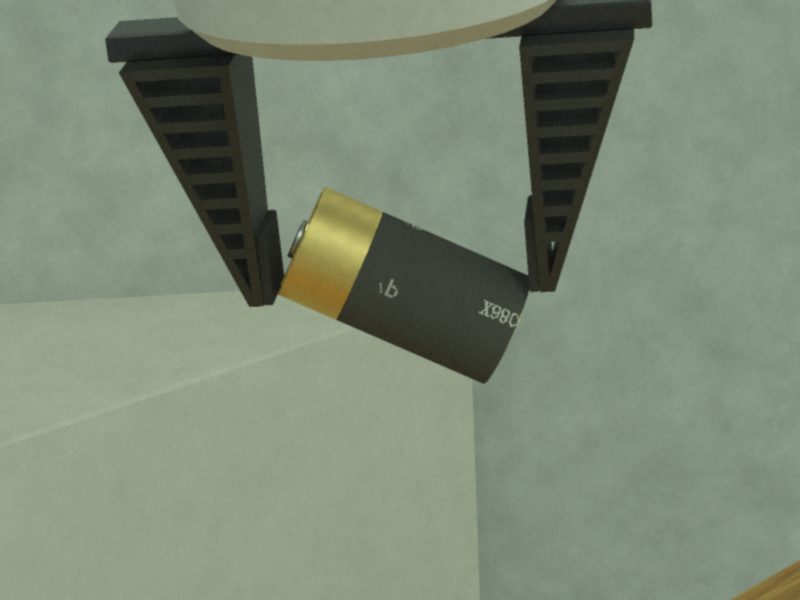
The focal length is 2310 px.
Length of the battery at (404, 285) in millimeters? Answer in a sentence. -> My estimate is 52 mm.
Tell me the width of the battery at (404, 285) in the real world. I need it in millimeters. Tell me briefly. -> roughly 25 mm
